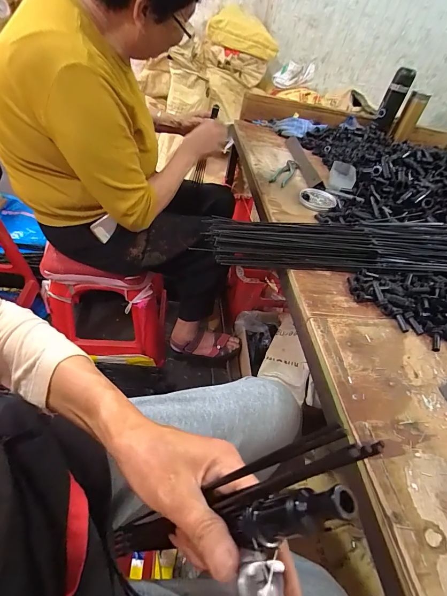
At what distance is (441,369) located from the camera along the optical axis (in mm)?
449

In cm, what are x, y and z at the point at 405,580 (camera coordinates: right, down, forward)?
(16.4, 25.3, 27.9)

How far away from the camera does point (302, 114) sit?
3.423 ft

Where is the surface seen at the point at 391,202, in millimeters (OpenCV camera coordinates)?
(404, -229, 744)

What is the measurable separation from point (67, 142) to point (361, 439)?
0.683m

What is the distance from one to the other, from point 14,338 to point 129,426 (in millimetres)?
169

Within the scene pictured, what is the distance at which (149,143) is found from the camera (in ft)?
2.233

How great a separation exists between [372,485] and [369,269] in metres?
0.364

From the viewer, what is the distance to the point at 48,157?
0.622 m

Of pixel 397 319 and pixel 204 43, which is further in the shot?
pixel 204 43

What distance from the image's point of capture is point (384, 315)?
1.655 ft

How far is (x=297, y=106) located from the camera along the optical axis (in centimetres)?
103.0

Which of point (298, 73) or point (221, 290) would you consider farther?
point (298, 73)

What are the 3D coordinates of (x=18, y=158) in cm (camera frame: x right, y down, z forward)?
(-42.2, -28.7, 63.8)

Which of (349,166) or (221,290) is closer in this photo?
(349,166)

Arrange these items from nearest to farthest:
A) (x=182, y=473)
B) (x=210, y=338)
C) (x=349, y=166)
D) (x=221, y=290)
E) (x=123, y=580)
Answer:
(x=182, y=473) < (x=123, y=580) < (x=349, y=166) < (x=210, y=338) < (x=221, y=290)

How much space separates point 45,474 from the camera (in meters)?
0.352

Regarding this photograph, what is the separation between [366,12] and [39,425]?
268.0cm

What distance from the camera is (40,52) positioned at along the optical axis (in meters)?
0.508

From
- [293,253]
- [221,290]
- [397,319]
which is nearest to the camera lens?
[397,319]

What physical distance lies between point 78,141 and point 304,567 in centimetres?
76.8

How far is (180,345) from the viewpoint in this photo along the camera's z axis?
1037mm

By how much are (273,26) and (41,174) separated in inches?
86.35
